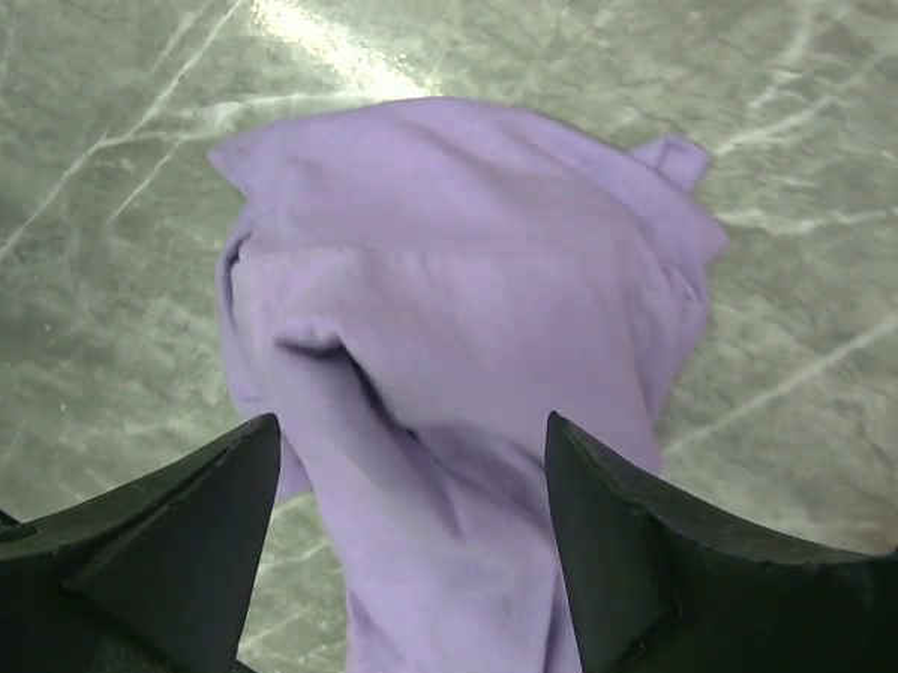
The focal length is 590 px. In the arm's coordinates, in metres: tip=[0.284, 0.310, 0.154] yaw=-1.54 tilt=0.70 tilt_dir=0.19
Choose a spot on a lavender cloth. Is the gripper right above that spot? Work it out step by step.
Lavender cloth: at (450, 270)
Spot straight below the gripper: (450, 361)
Offset right in the image: about -0.001 m
Offset up in the image: about 0.036 m
Image right, in the arm's axes = (cos(yaw), sin(yaw)) = (cos(-1.54), sin(-1.54)) = (0.031, -1.000)
Image up, in the arm's axes = (-sin(yaw), cos(yaw)) = (1.000, 0.031)
Move = offset right * image right + offset up * image up = -0.001 * (0.031, -1.000) + 0.036 * (1.000, 0.031) = (0.036, 0.002) m
New position = tip + move = (0.284, 0.310) + (0.036, 0.002) = (0.320, 0.312) m
Length of the move = sqrt(0.036^2 + 0.002^2) = 0.036 m
Lined up (within 0.02 m)? 0.036 >= 0.02, so no
